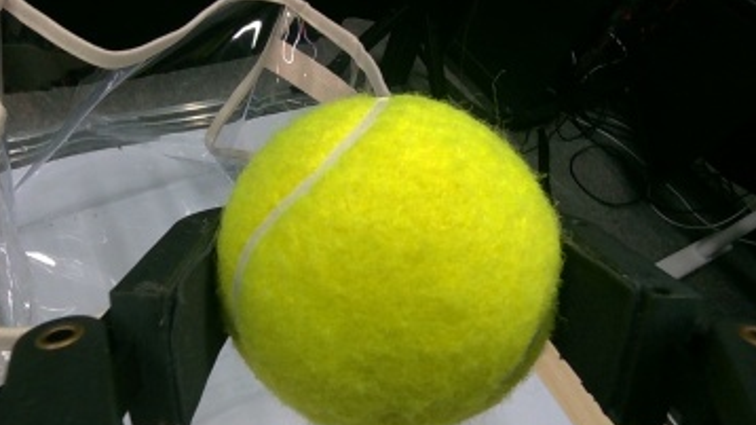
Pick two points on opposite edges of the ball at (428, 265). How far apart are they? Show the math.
True span ≈ 5.8 cm
Opposite edges: (218, 265), (560, 265)
Apparent span = 560 - 218 = 342 px
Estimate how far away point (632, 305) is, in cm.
6.8
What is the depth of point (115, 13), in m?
1.058
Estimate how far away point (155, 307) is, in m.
0.065
